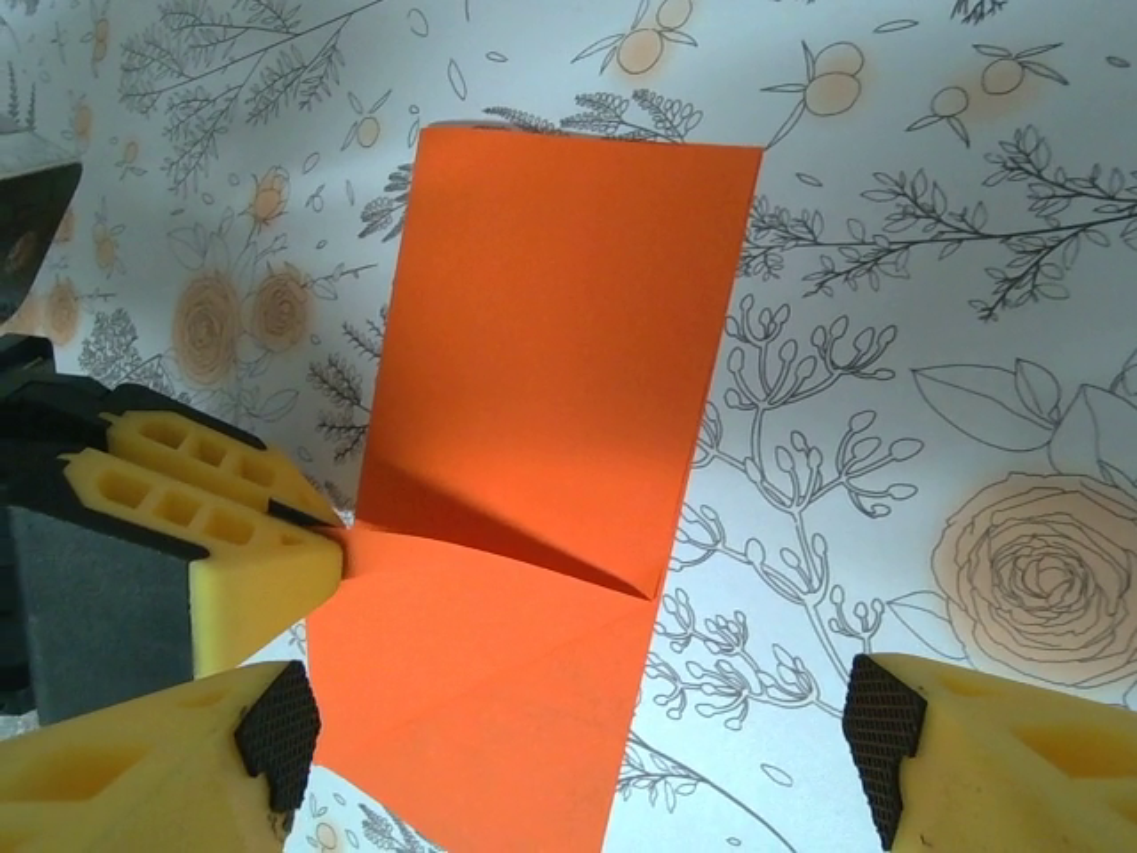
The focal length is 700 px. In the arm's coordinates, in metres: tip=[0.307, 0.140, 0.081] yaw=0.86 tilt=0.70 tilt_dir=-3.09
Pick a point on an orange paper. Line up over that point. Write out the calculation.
Orange paper: at (565, 274)
Where the gripper would land: (738, 597)
Offset right in the image ≈ -0.041 m
Offset up in the image ≈ 0.078 m
Image right, in the arm's axes = (cos(yaw), sin(yaw)) = (cos(0.86), sin(0.86)) = (0.652, 0.758)
Image up, in the arm's axes = (-sin(yaw), cos(yaw)) = (-0.758, 0.652)
Move = offset right × image right + offset up × image up = -0.041 × (0.652, 0.758) + 0.078 × (-0.758, 0.652) = (-0.086, 0.020) m
New position = tip + move = (0.307, 0.140) + (-0.086, 0.020) = (0.221, 0.160) m
Distance to move = √((-0.086)² + 0.020²) = 0.088 m
Lined up already (within 0.02 m)? 0.088 ≥ 0.02, so no
